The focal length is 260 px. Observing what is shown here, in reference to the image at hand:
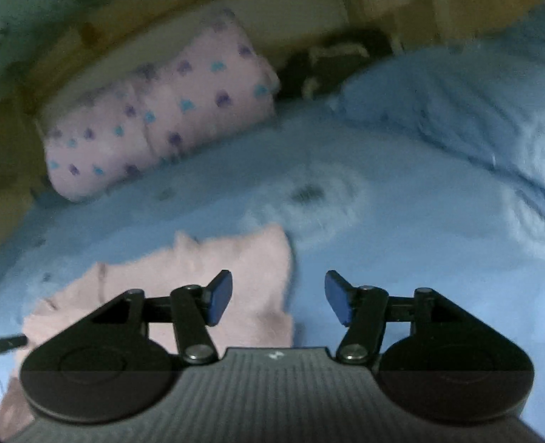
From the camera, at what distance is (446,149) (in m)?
0.321

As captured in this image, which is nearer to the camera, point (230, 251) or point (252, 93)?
point (230, 251)

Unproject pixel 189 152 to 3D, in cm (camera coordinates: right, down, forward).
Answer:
(-24.9, -20.5, 74.7)

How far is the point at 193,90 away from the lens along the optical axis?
0.633 meters

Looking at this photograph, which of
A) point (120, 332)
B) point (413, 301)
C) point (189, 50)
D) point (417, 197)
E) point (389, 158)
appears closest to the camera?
point (120, 332)

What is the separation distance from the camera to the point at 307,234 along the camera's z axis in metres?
0.289

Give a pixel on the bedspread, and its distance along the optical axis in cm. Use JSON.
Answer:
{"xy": [415, 224], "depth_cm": 24.0}

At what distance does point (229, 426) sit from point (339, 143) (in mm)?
488

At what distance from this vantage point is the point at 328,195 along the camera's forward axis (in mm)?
337

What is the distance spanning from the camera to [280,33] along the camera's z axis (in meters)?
1.026

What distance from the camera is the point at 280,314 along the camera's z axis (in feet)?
0.660

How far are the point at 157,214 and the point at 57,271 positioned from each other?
284 millimetres

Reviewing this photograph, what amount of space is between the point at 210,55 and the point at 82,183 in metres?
0.599

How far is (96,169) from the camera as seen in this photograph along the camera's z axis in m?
0.710

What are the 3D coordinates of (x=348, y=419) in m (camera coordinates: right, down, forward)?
(0.014, 0.036, 0.037)

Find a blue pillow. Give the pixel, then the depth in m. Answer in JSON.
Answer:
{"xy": [451, 107], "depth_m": 0.325}

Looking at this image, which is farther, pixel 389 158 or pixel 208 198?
pixel 208 198

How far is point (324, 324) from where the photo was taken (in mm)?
194

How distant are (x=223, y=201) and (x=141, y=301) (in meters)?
0.339
